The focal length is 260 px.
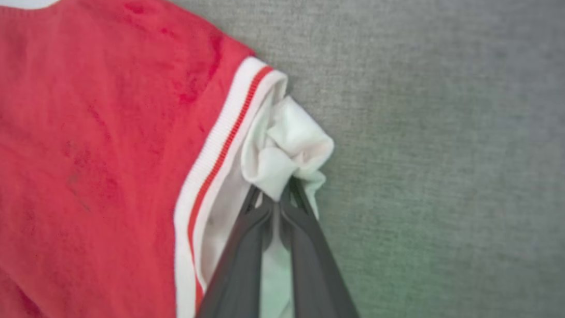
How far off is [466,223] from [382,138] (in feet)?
0.139

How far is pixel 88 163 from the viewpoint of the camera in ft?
0.344

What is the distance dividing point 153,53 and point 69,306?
0.126 meters

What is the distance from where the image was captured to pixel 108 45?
9.6 cm

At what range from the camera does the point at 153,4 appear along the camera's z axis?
0.091m

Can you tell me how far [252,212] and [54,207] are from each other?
10.1 centimetres

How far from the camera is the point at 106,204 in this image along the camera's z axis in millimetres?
106

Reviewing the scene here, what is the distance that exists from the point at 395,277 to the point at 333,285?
48 millimetres

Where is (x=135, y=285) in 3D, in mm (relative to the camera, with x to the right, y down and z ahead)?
(-65, 56, 107)

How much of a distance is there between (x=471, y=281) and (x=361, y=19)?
102 mm

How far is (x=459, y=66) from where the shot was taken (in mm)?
85

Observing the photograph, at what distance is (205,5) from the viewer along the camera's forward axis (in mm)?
96

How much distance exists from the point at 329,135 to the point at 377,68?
2.8 cm

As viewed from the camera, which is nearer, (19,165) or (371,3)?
(371,3)

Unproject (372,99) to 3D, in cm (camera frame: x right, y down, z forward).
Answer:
(3.1, -2.1, 9.0)

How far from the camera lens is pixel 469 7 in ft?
0.274

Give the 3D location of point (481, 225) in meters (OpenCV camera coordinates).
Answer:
(0.070, 0.023, 0.089)

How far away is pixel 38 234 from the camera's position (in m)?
0.112

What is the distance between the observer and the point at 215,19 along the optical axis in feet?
0.315

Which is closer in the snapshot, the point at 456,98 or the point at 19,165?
the point at 456,98
